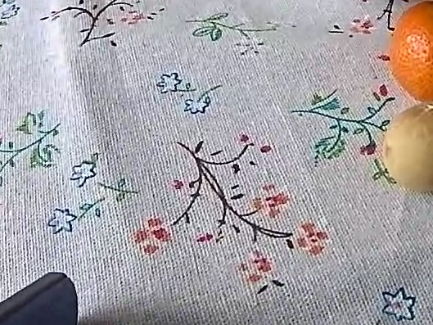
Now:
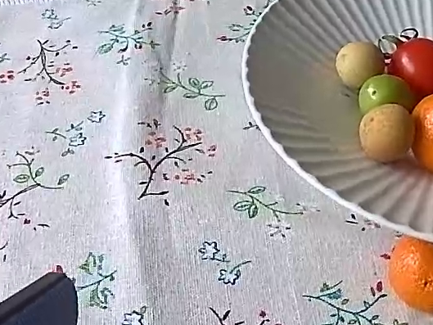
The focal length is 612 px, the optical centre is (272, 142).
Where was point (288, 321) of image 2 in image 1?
[277, 141]
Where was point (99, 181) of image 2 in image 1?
[35, 42]
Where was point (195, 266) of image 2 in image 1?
[154, 101]
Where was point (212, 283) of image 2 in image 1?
[177, 116]
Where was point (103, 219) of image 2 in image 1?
[42, 76]
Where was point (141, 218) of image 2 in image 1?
[85, 63]
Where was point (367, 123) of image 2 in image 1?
out of view
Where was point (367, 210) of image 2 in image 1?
out of view
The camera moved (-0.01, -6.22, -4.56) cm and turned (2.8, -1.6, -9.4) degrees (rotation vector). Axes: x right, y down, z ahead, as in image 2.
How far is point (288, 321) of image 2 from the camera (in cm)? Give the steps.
Same point in image 1: (277, 141)
Lens distortion: too large to triangulate
Depth ≈ 23.9 cm
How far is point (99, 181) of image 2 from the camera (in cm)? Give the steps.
Same point in image 1: (35, 42)
Lens distortion: too large to triangulate
Depth ≈ 28.3 cm
